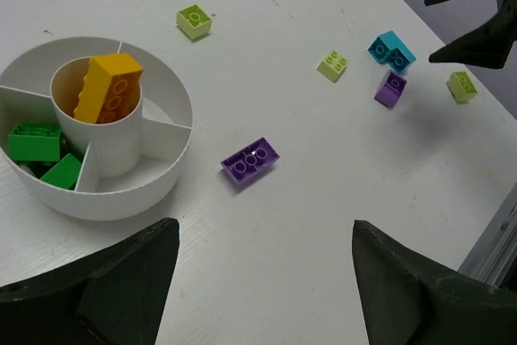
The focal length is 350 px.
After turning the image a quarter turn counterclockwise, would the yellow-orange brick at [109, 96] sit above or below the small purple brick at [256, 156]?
below
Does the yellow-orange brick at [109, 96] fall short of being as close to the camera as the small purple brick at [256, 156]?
no
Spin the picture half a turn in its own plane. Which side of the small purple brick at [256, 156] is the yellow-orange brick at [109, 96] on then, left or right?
right
